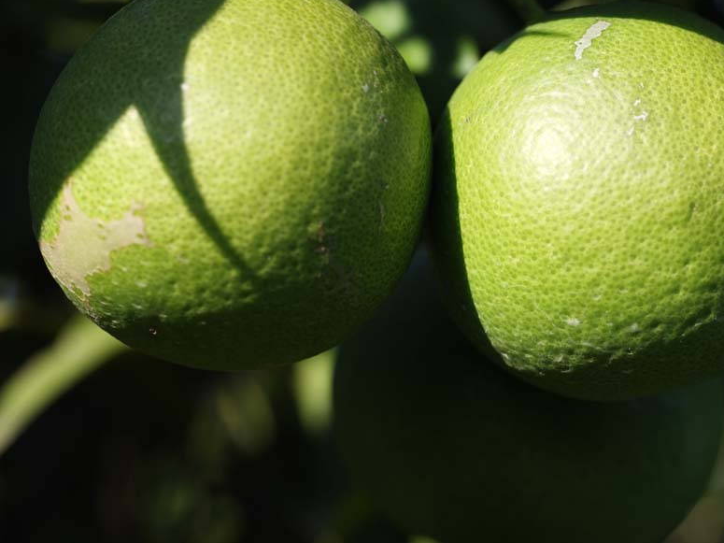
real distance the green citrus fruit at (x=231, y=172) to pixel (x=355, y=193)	0.9 inches
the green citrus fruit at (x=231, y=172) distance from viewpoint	10.4 inches
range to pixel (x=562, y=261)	11.0 inches
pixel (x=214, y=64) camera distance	10.5 inches
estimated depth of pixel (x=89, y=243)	10.6 inches
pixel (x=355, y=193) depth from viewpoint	10.8 inches
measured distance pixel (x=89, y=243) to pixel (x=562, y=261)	3.2 inches
